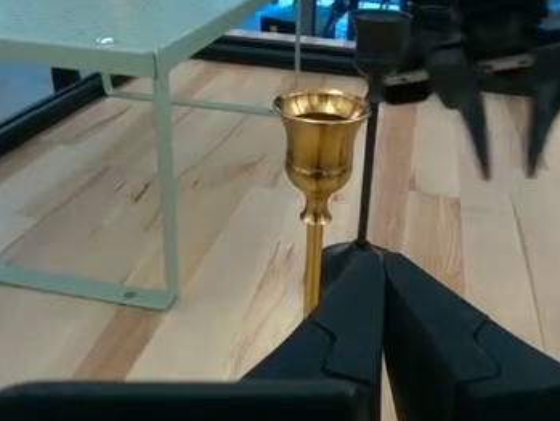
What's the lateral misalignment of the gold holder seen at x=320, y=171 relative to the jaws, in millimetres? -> Left by 16 millimeters.
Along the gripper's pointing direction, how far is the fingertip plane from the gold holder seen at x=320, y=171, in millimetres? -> 74 millimeters.
